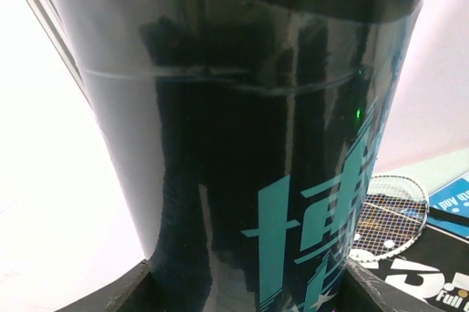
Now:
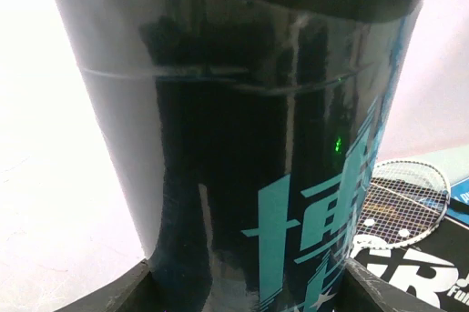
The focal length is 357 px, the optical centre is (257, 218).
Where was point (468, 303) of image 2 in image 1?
[457, 306]
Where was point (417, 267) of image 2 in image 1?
[405, 276]
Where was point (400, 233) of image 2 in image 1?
[385, 244]
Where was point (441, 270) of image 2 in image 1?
[427, 277]
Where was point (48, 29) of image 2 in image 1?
[33, 77]
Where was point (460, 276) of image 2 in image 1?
[446, 281]
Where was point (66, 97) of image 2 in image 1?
[52, 139]
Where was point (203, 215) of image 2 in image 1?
moved
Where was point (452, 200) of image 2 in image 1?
[431, 209]
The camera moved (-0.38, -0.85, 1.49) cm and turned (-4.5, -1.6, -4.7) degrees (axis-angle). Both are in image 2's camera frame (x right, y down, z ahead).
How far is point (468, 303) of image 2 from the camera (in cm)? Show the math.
In image 1: (457, 306)
Lens distortion: small
Without the rotation = (457, 306) rotated by (4.5, 1.6, 4.7) degrees = (460, 294)
Shift in y = 294 - 303 = -9 px, too small to triangulate
Estimated depth ≈ 46.6 cm
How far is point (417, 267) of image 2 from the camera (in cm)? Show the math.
In image 1: (405, 276)
Lens distortion: small
Without the rotation = (405, 276) rotated by (4.5, 1.6, 4.7) degrees = (411, 260)
Shift in y = 260 - 267 = -7 px, too small to triangulate
Estimated depth ≈ 52.6 cm
